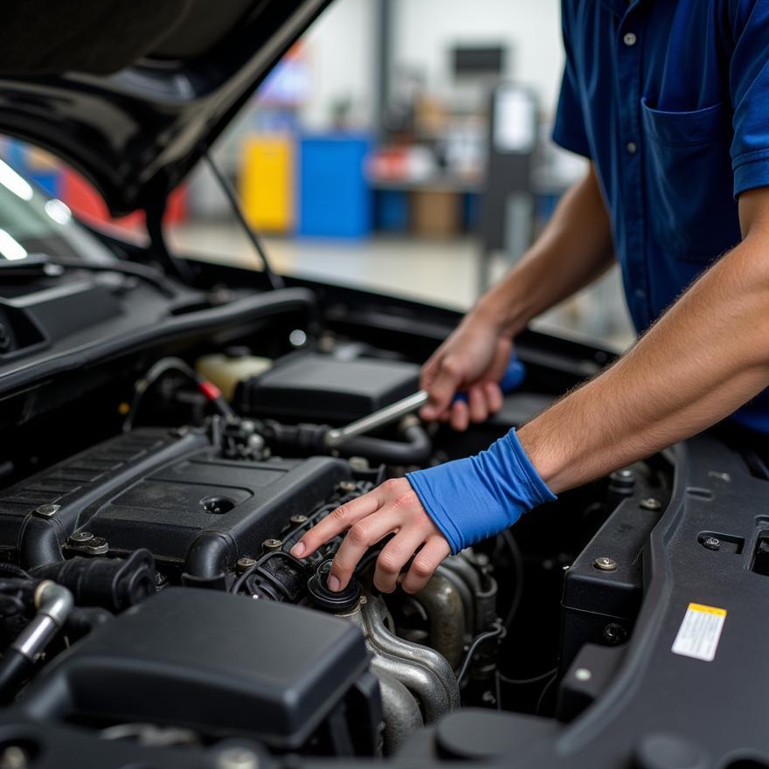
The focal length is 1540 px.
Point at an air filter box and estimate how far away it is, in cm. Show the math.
Position in the image: (219, 674)
Edges: (51, 665), (375, 682)
Span in the image = √((375 − 51)² + (682 − 665)²) = 324 px
Physical span ≈ 28.5 cm
Depth = focal length × physical span ÷ span in the image = 1540 × 28.5 ÷ 324 = 135.5 cm
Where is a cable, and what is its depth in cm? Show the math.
Position in the image: (243, 221)
Edges: (205, 152), (279, 289)
Span in the image = √((279 − 205)² + (289 − 152)²) = 156 px
Physical span ≈ 25.0 cm
Depth = focal length × physical span ÷ span in the image = 1540 × 25.0 ÷ 156 = 246.8 cm
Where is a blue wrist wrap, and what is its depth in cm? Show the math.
Position in the image: (481, 493)
Edges: (427, 510), (536, 473)
Span in the image = √((536 − 427)² + (510 − 473)²) = 115 px
Physical span ≈ 12.1 cm
Depth = focal length × physical span ÷ span in the image = 1540 × 12.1 ÷ 115 = 162.0 cm
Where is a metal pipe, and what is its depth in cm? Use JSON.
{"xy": [30, 641], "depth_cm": 141.5}
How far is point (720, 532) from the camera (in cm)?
163.3
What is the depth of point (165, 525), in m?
1.636
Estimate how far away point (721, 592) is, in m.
1.492
